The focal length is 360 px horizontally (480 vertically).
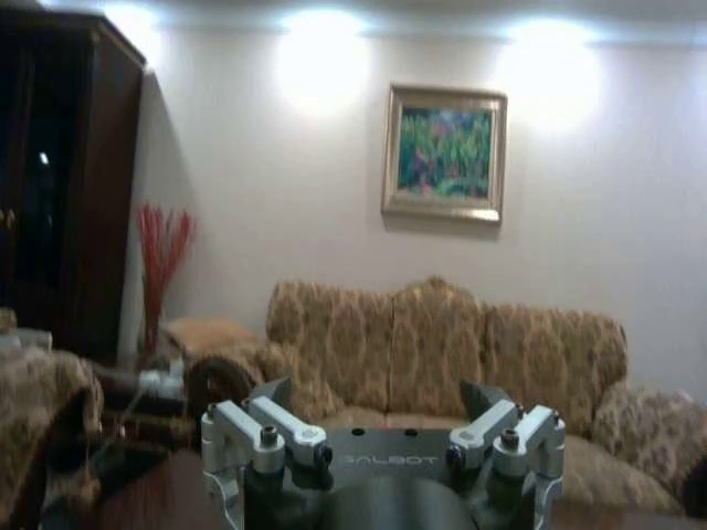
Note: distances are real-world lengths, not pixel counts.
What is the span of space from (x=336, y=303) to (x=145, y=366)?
1148 millimetres

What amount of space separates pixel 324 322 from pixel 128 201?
1632mm

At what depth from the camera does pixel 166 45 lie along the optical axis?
266.9 centimetres

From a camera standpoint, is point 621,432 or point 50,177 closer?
point 621,432

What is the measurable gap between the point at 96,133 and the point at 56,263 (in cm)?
65.1

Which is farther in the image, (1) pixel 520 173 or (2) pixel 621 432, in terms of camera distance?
(1) pixel 520 173

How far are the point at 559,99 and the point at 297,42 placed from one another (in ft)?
6.053

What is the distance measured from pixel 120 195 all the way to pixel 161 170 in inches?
11.69

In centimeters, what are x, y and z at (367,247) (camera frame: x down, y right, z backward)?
(-10.7, 5.8, -245.5)

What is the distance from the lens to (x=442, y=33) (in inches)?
98.89

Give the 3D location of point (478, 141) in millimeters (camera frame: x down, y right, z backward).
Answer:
(-643, 810, -2417)

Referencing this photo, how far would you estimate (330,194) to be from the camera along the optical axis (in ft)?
8.192

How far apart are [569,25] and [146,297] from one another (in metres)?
3.139

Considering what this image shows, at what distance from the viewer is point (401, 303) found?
214.7 cm

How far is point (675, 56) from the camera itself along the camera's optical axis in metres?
2.368

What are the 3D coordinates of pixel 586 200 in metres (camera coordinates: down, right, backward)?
(-0.339, 1.502, -2.359)

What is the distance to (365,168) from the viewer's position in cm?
249.1

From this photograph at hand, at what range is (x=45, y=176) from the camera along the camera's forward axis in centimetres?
220.3

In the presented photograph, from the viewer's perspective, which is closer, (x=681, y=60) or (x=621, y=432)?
(x=621, y=432)

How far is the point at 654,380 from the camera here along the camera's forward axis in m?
2.219

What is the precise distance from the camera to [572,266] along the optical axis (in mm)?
2343
